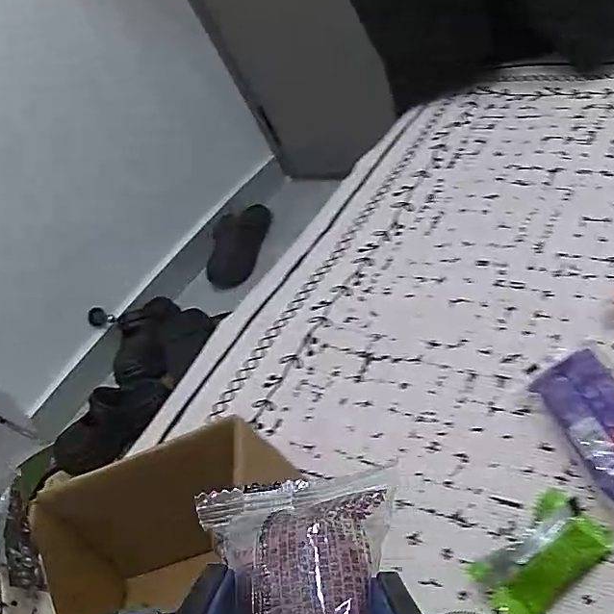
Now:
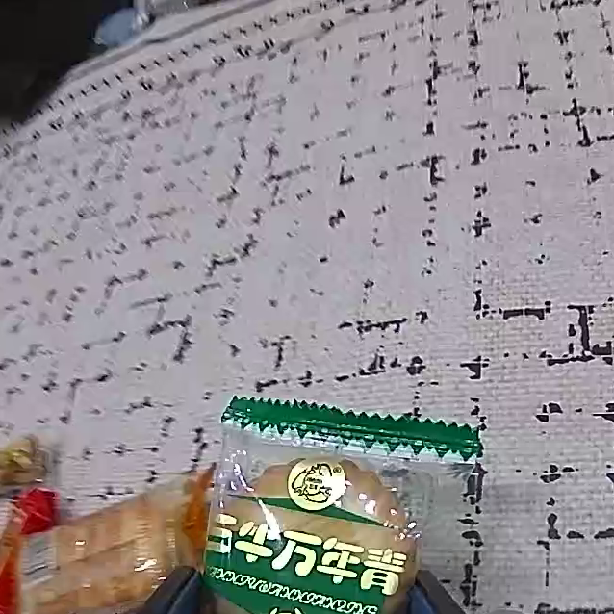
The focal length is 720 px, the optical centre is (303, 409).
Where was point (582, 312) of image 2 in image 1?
out of view
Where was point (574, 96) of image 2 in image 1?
out of view
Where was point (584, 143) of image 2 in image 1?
out of view
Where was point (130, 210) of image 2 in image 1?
out of view
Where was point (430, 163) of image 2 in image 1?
out of view
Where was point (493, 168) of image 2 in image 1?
out of view
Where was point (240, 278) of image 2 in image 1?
out of view
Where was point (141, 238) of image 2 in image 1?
out of view
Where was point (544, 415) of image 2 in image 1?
out of view
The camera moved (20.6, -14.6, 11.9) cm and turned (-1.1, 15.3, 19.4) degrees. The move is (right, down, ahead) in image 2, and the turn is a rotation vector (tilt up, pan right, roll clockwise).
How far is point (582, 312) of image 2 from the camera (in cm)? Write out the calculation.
In image 1: out of view, so can't triangulate
Depth ≈ 21.6 cm
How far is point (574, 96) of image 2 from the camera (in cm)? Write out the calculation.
In image 1: out of view, so can't triangulate
Depth ≈ 26.0 cm
